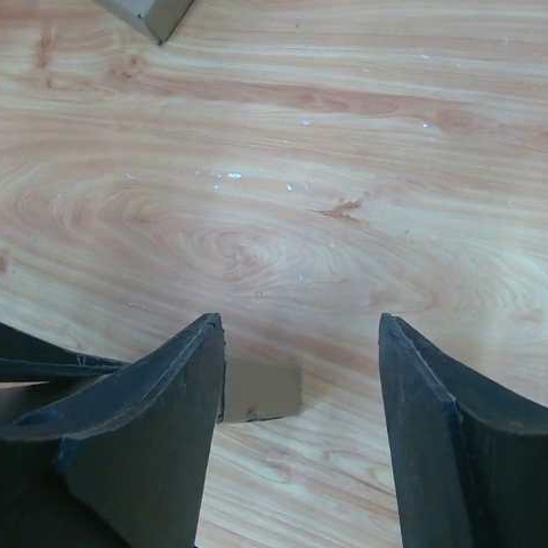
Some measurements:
The box located at (154, 23) — left of the gripper or not?
Yes
the depth at the box located at (154, 23) in centimetres?
Roughly 32.0 centimetres
